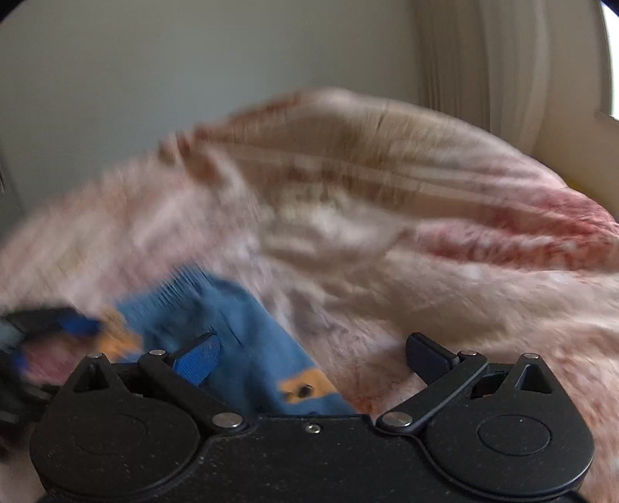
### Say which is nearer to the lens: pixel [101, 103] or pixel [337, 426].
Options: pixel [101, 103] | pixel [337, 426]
pixel [337, 426]

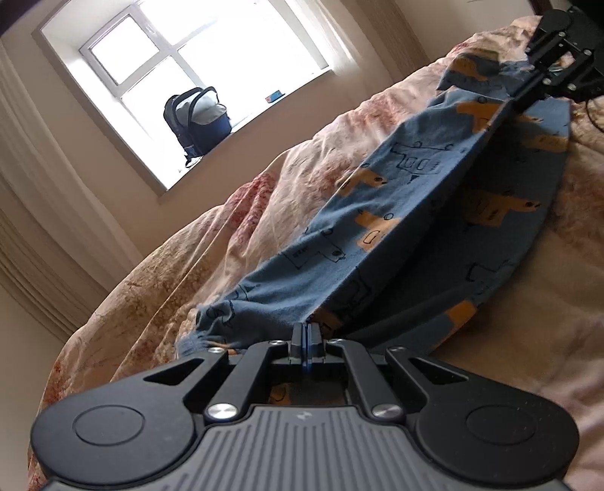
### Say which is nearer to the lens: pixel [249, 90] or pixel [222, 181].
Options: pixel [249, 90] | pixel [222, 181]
pixel [222, 181]

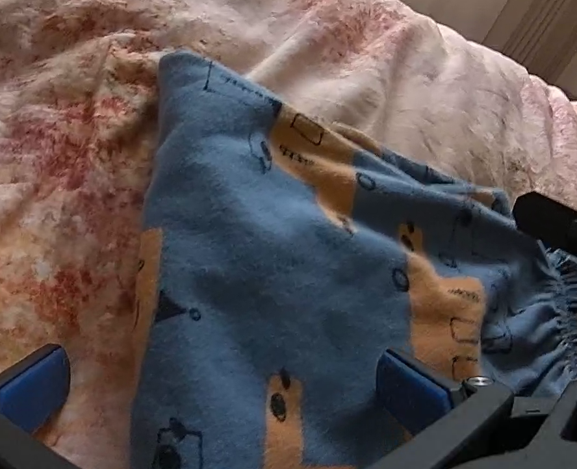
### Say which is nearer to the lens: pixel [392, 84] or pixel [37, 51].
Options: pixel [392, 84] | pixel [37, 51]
pixel [37, 51]

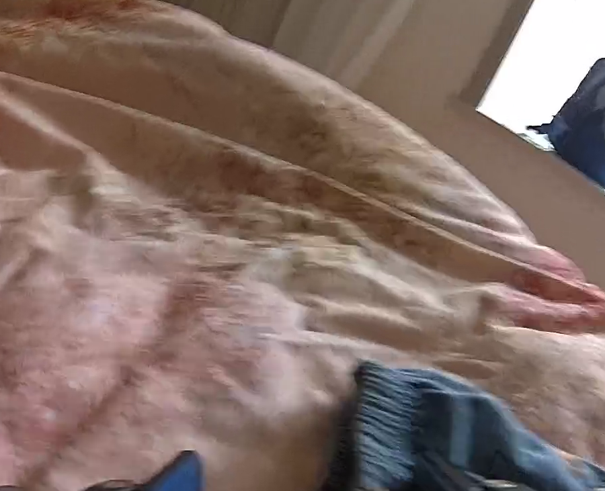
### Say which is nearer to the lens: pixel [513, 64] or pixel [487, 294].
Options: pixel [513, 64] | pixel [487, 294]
pixel [487, 294]

